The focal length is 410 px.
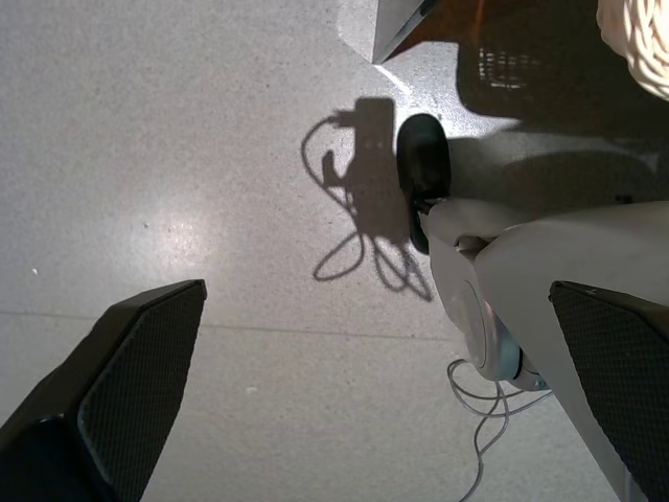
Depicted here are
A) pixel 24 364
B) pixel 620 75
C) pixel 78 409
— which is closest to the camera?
pixel 78 409

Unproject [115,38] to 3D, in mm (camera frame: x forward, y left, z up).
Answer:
(585, 313, 316)

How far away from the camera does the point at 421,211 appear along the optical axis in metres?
0.527

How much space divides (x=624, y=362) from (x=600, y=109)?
0.560m

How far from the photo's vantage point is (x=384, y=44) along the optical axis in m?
0.503

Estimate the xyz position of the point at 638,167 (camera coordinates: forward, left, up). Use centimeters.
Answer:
(52.5, -39.8, 11.5)

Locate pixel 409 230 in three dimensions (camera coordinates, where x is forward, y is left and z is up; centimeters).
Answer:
(57.7, -10.9, 3.5)

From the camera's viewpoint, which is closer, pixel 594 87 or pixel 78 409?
pixel 78 409

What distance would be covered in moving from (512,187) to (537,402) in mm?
308

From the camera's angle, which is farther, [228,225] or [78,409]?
[228,225]

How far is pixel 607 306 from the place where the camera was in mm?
83

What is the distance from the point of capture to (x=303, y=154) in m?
0.576

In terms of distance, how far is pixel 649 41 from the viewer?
177mm

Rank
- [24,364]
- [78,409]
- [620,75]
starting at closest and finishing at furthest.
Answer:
[78,409], [620,75], [24,364]

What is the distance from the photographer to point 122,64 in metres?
0.591

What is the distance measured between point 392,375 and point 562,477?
0.294m

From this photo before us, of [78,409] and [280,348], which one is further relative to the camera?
[280,348]

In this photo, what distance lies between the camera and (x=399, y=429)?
0.635 meters

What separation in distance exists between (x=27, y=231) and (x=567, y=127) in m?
0.834

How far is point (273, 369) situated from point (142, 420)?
1.949 ft

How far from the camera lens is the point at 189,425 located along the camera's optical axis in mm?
702

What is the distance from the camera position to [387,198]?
0.572 meters

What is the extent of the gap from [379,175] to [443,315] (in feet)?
0.722
